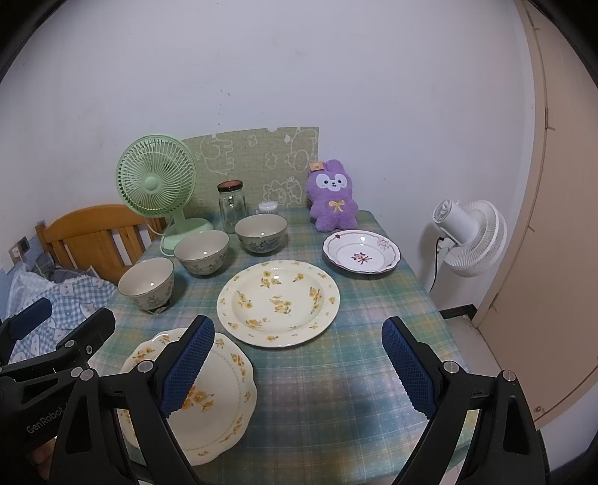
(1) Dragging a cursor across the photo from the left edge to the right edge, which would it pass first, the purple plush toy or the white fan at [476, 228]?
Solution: the purple plush toy
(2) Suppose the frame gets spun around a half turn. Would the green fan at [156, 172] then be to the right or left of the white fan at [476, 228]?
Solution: right
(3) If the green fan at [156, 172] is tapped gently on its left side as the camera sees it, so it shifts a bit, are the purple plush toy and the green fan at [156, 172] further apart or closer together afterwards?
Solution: closer together
